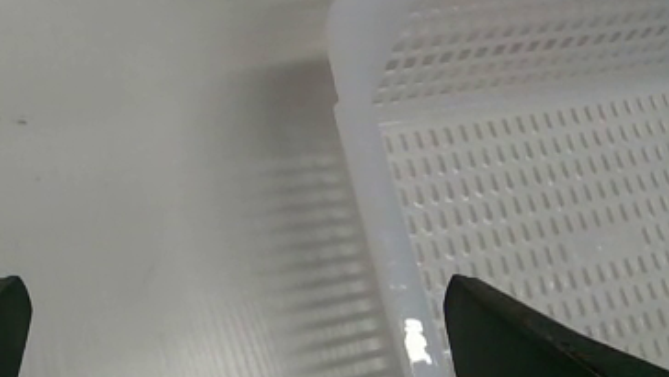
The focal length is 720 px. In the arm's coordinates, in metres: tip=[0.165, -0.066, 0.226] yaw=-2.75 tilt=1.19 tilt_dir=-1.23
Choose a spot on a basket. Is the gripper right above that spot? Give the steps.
Basket: at (583, 124)
Spot straight below the gripper: (186, 371)
Error right in the image ≈ 0.234 m
Error up in the image ≈ 0.148 m
Image right, in the arm's axes = (cos(yaw), sin(yaw)) = (cos(-2.75), sin(-2.75)) = (-0.924, -0.382)
Image up, in the arm's axes = (-sin(yaw), cos(yaw)) = (0.382, -0.924)
Move = error right × image right + error up × image up = 0.234 × (-0.924, -0.382) + 0.148 × (0.382, -0.924) = (-0.160, -0.226) m
Target = tip + move = (0.165, -0.066) + (-0.160, -0.226) = (0.005, -0.292) m
Distance to move = √((-0.160)² + (-0.226)²) = 0.277 m
Lined up (within 0.02 m)? 0.277 ≥ 0.02, so no
